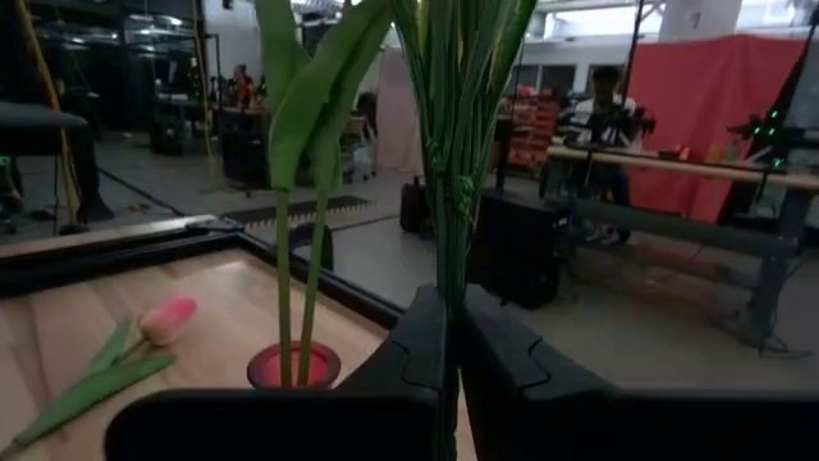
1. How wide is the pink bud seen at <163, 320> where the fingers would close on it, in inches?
1 in
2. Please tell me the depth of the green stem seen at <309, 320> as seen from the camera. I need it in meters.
0.18 m
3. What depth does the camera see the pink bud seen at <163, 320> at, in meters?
0.34 m
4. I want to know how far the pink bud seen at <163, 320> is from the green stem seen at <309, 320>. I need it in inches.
9 in
